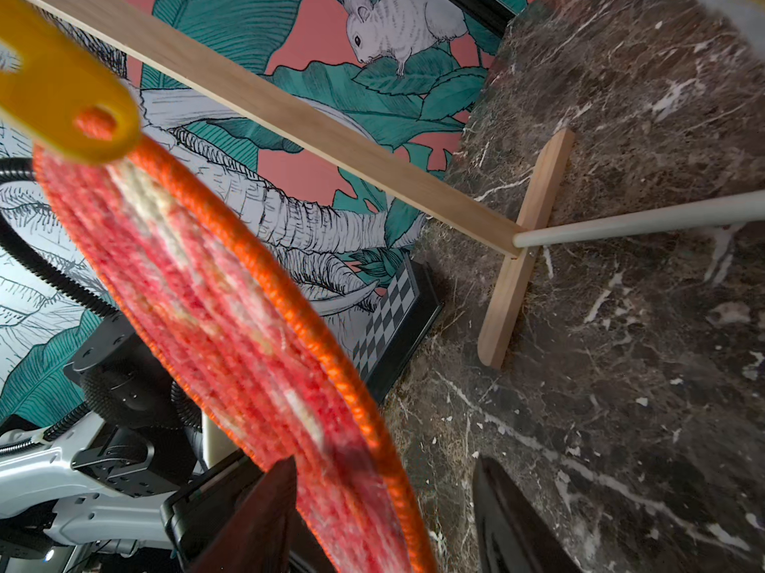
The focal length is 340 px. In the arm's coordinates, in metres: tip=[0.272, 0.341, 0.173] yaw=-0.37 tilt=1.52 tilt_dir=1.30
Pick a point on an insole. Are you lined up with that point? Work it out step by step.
Insole: pixel (237, 305)
Where the gripper would land if lowered vertically: below the image
Gap right in the image ≈ 0.015 m
Gap up in the image ≈ 0.021 m
Image right, in the arm's axes = (cos(yaw), sin(yaw)) = (cos(-0.37), sin(-0.37)) = (0.932, -0.362)
Image up, in the arm's axes = (-sin(yaw), cos(yaw)) = (0.362, 0.932)
Move = gap right × image right + gap up × image up = 0.015 × (0.932, -0.362) + 0.021 × (0.362, 0.932) = (0.022, 0.014) m
New position = tip + move = (0.272, 0.341) + (0.022, 0.014) = (0.294, 0.355) m
Length of the move = √(0.022² + 0.014²) = 0.026 m
Lined up (within 0.02 m)? 0.026 ≥ 0.02, so no
